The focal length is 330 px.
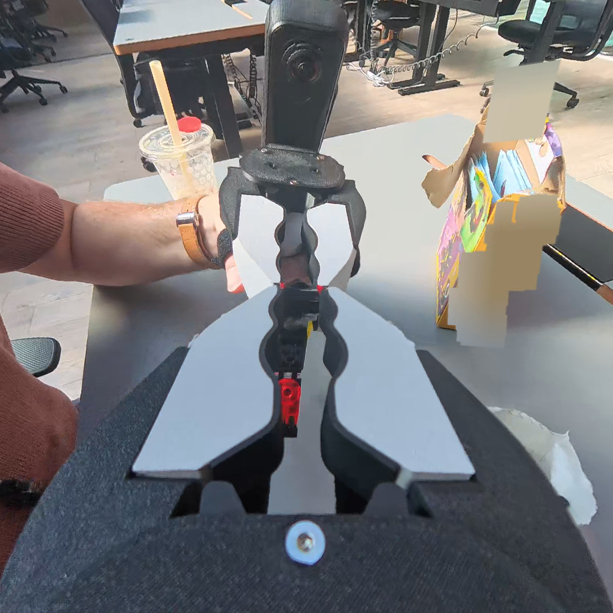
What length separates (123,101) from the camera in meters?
3.34

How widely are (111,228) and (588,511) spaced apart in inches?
17.76

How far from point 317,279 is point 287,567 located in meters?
0.13

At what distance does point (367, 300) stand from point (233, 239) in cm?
24.2

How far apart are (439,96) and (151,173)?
239.9 cm

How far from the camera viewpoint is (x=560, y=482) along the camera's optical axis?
202 millimetres

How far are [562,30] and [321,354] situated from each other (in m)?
3.02

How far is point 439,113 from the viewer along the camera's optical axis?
8.437ft

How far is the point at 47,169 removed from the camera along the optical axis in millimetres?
2411

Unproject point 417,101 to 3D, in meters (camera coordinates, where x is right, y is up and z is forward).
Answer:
(0.920, 1.694, 2.782)

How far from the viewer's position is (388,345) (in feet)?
0.31

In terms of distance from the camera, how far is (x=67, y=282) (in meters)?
1.57

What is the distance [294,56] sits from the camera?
0.606 feet

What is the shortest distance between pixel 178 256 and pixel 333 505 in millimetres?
280

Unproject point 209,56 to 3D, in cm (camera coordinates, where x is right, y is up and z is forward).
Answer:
(-41.9, 106.6, 143.7)

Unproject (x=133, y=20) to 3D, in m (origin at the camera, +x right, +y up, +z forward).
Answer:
(-0.866, 1.417, 1.673)

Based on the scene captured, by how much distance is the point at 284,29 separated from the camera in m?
0.17

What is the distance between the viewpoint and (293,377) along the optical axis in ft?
0.50
